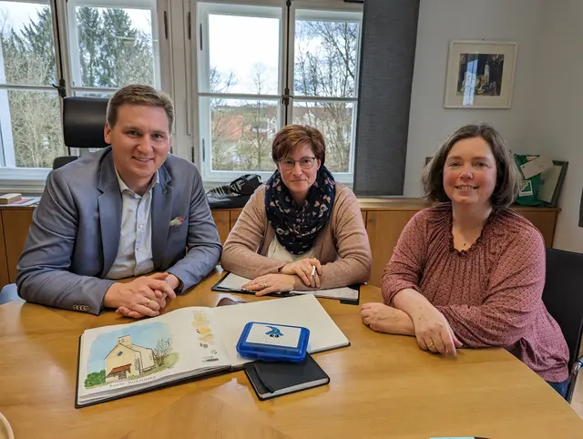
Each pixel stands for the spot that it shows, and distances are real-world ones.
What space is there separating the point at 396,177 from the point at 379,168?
5.9 inches

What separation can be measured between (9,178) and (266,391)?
2.98m

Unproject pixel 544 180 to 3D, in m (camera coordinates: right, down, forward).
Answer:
(1.80, -0.28, 2.84)

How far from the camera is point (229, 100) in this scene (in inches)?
117

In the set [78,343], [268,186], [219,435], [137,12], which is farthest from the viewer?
[137,12]

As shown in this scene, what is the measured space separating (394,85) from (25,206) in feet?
8.36

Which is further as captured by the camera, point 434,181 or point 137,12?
point 137,12

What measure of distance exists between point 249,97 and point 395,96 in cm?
107

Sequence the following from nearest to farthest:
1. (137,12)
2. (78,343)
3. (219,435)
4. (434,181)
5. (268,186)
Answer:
(219,435) < (78,343) < (434,181) < (268,186) < (137,12)

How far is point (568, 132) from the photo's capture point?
8.82 feet

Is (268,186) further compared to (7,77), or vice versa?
(7,77)

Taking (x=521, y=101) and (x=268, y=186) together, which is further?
(x=521, y=101)

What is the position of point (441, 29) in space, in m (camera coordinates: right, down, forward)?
(1.08, -1.37, 2.88)

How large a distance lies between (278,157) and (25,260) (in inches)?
36.0

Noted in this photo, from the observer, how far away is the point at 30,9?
8.91 ft

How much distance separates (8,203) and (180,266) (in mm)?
1798

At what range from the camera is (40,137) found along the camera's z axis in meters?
2.89

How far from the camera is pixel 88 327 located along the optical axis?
1023 millimetres

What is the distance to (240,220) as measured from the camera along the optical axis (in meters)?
1.64

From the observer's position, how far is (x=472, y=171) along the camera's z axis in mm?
1202

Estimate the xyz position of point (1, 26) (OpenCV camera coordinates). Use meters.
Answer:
(-1.99, -1.32, 2.73)

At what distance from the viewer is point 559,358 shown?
1.20 m

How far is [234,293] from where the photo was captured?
1255mm
